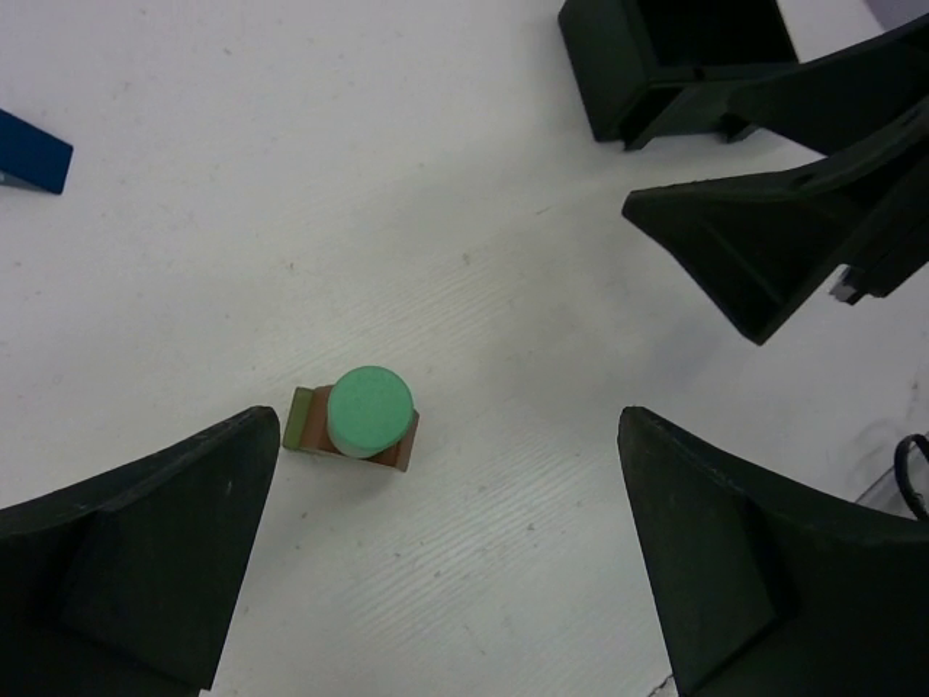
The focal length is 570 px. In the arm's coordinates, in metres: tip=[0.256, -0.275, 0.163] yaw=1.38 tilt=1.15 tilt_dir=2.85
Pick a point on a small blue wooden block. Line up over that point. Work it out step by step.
Small blue wooden block: pixel (34, 156)
Going straight down, the gripper lands at: (381, 487)
Gap right in the picture ≈ -0.181 m
Gap up in the picture ≈ 0.153 m
Picture right, in the arm's axes = (cos(yaw), sin(yaw)) = (cos(1.38), sin(1.38)) = (0.190, 0.982)
Picture up, in the arm's axes = (-sin(yaw), cos(yaw)) = (-0.982, 0.190)
Move = gap right × picture right + gap up × picture up = -0.181 × (0.190, 0.982) + 0.153 × (-0.982, 0.190) = (-0.185, -0.149) m
New position = tip + move = (0.256, -0.275) + (-0.185, -0.149) = (0.071, -0.424) m
Distance to move = √((-0.185)² + (-0.149)²) = 0.238 m
Already lined up (within 0.02 m)? 0.238 ≥ 0.02, so no
